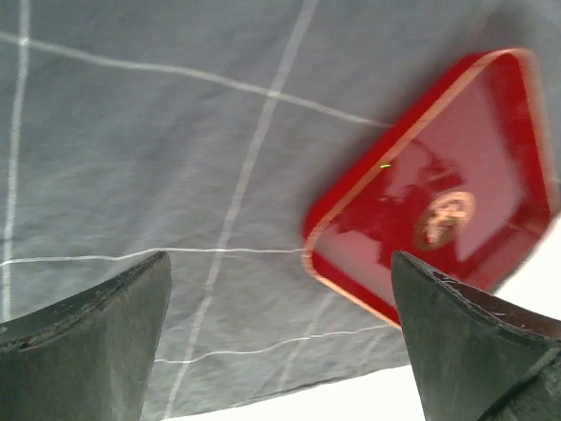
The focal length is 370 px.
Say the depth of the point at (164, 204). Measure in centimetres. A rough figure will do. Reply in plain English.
Close to 17 centimetres.
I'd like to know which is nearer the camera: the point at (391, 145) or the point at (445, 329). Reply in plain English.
The point at (445, 329) is nearer.
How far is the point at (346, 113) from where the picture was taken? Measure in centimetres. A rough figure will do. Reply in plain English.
The point at (346, 113) sits about 19 centimetres away.
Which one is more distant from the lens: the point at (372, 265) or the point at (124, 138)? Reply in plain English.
The point at (372, 265) is the more distant one.
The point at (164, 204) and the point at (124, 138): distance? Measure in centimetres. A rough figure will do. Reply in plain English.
It comes to 4 centimetres.
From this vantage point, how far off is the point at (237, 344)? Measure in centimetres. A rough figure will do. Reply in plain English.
I'd say 26 centimetres.
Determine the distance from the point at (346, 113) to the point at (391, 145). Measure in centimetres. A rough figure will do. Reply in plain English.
Around 3 centimetres, point to point.
